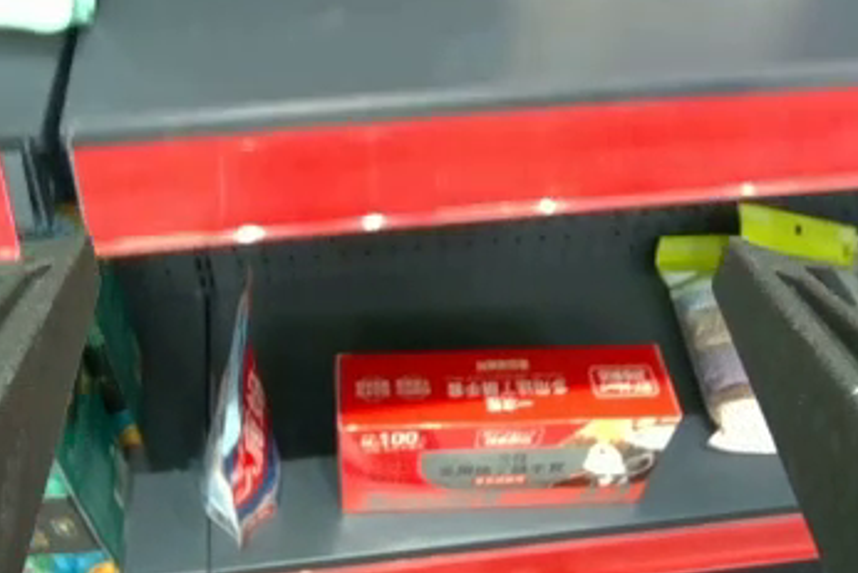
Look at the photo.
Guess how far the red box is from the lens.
Approximately 567 mm.
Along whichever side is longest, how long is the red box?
My estimate is 240 mm.
